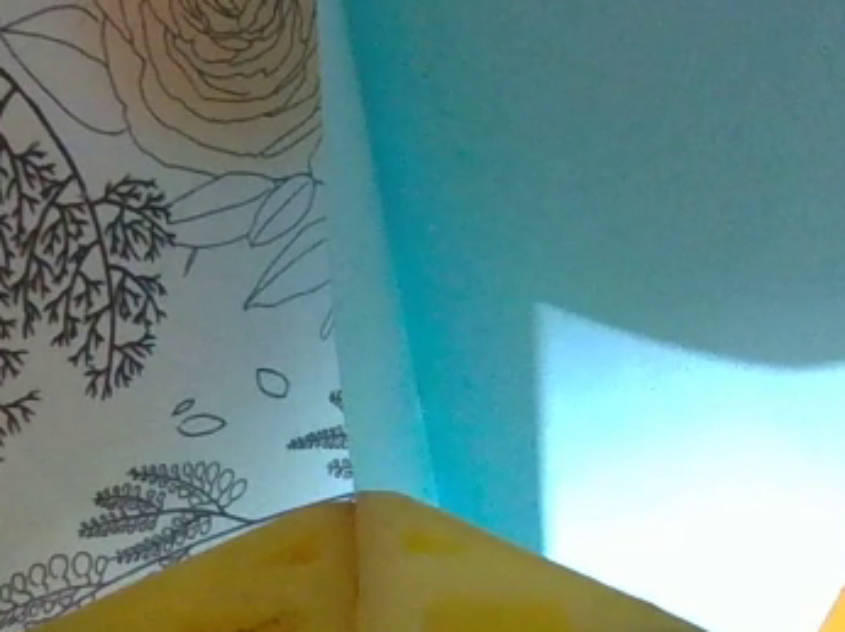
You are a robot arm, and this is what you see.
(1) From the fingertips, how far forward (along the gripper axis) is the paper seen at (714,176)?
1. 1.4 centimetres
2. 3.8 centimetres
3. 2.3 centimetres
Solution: 2
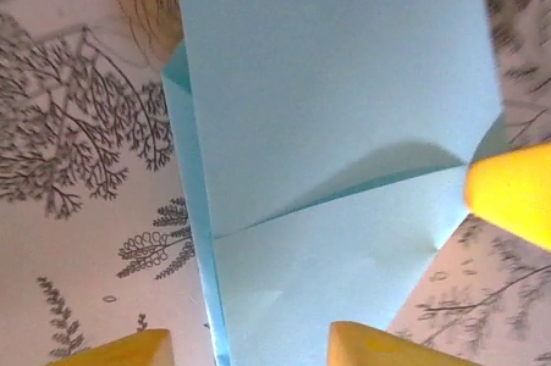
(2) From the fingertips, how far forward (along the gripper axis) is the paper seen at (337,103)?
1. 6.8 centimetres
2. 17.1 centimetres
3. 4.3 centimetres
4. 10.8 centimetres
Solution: 1
